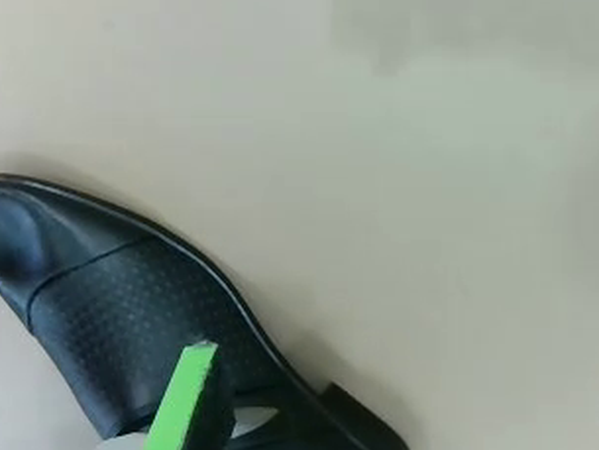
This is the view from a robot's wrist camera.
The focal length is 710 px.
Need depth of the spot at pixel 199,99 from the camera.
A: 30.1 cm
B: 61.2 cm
A: 30.1 cm
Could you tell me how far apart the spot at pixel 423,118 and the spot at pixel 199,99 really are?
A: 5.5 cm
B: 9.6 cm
B: 9.6 cm
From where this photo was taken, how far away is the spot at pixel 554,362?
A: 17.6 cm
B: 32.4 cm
B: 32.4 cm
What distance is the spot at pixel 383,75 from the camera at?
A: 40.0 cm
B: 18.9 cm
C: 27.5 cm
C: 27.5 cm
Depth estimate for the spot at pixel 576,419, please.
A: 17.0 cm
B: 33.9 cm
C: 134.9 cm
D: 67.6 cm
B: 33.9 cm
